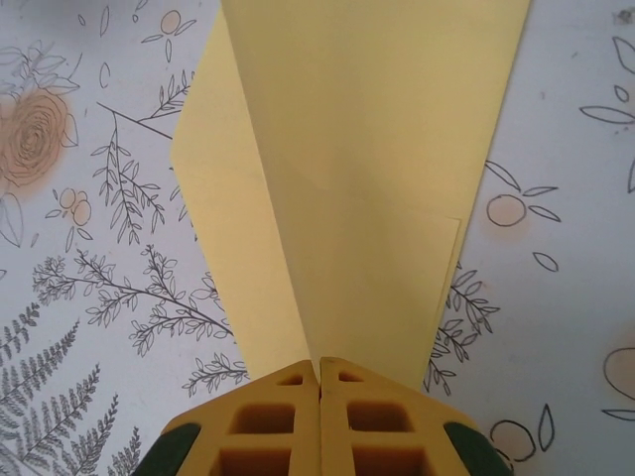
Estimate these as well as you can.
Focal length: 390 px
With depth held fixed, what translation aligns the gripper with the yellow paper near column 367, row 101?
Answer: 0.5in right, then 2.3in up
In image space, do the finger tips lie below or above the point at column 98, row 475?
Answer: above
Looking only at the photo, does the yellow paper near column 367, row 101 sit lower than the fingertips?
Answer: no
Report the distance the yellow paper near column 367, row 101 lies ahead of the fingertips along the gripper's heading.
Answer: 1.8in
